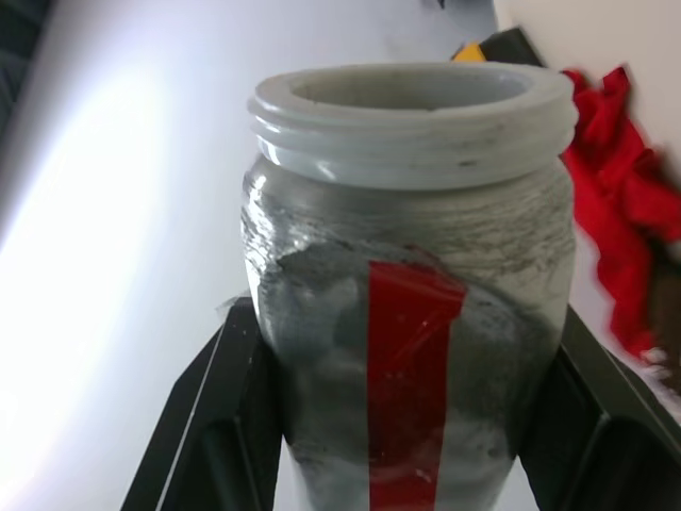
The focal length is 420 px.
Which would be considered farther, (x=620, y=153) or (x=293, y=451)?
(x=620, y=153)

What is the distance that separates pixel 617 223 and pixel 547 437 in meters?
0.347

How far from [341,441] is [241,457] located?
0.016 meters

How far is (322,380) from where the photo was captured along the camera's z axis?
0.063 m

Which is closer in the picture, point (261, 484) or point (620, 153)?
point (261, 484)

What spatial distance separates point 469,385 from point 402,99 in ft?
0.158

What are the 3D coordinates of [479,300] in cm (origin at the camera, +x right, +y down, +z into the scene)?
(1.8, 0.6, 5.5)

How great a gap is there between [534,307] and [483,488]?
0.130 ft

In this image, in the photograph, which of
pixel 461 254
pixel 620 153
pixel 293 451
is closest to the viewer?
pixel 461 254

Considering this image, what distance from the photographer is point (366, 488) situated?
2.93 inches

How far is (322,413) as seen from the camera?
66mm

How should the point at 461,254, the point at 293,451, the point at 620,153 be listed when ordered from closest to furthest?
the point at 461,254, the point at 293,451, the point at 620,153

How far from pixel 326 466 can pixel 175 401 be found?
3.0 cm

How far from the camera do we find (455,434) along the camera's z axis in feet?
0.213

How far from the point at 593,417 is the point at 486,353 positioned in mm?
17

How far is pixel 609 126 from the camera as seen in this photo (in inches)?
13.38

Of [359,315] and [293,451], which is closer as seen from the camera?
[359,315]

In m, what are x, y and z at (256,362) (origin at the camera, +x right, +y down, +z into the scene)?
(-0.013, 0.017, 0.066)

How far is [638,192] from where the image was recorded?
327 mm

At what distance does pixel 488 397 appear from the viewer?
2.44 inches

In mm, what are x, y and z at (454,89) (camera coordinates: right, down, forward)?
(19, -28, 70)

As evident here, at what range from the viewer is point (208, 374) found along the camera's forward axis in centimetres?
6.4

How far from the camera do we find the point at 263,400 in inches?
2.67
